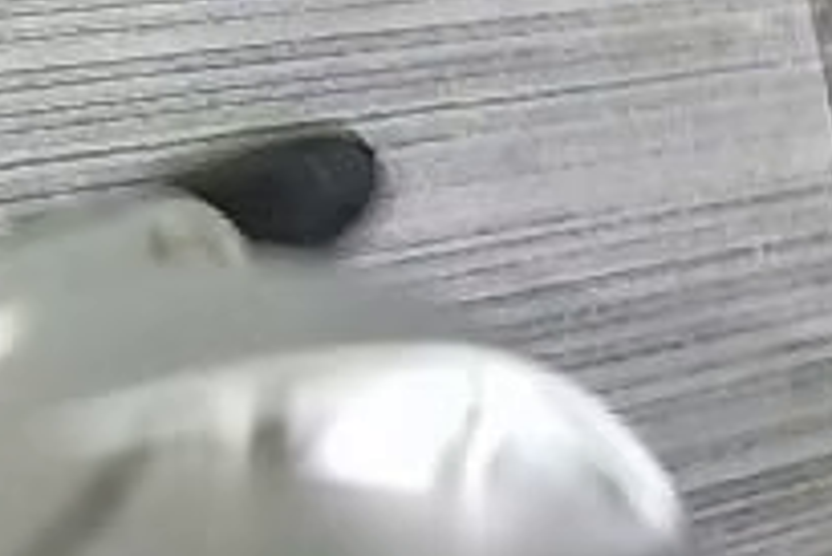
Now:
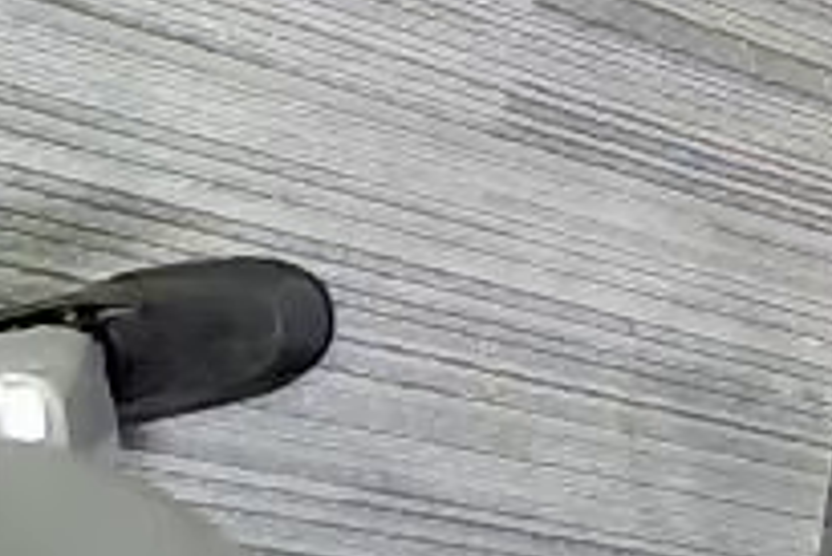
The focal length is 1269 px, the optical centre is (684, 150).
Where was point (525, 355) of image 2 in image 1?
[502, 85]
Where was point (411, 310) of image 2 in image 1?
[378, 82]
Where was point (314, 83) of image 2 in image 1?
out of view
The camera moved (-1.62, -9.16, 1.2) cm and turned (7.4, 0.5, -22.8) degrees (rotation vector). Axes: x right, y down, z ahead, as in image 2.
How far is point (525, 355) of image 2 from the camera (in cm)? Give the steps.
In image 1: (502, 85)
Lens distortion: small
Corrected for the turn = (502, 85) rotated by (-7.4, -0.5, 22.8) degrees = (499, 177)
Parallax in y = 177 − 355 = -178 px
Pixels from centre = 177 − 150 = 27 px
Depth = (focal length × move down − pixels from centre × move ahead) / parallax = (1269 × (-9.16) − 27 × 1.2) / (-178) = (-11624.04 − 32.4) / (-178) = -11656.44 / (-178) = 65.5 cm
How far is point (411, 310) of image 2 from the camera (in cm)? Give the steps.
In image 1: (378, 82)
Lens distortion: small
Corrected for the turn = (378, 82) rotated by (-7.4, -0.5, 22.8) degrees = (386, 126)
Parallax in y = 126 − 310 = -184 px
Pixels from centre = 126 − 150 = -24 px
Depth = (focal length × move down − pixels from centre × move ahead) / parallax = (1269 × (-9.16) − (-24) × 1.2) / (-184) = (-11624.04 − (-28.8)) / (-184) = -11595.24 / (-184) = 63.0 cm
